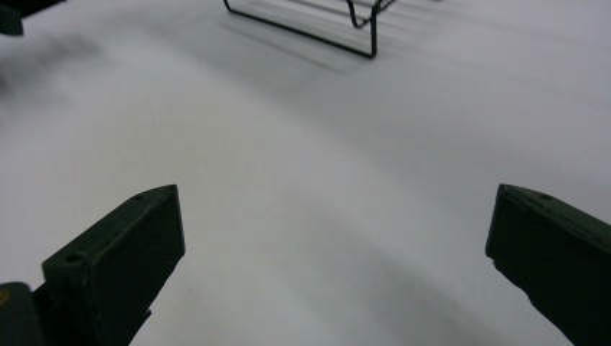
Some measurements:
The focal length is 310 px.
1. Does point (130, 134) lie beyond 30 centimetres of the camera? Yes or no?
no
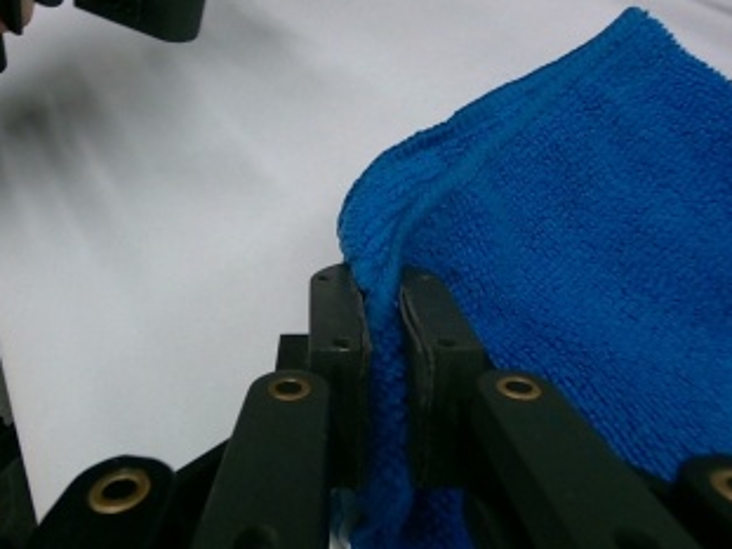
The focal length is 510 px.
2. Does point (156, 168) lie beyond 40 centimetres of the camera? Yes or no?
no
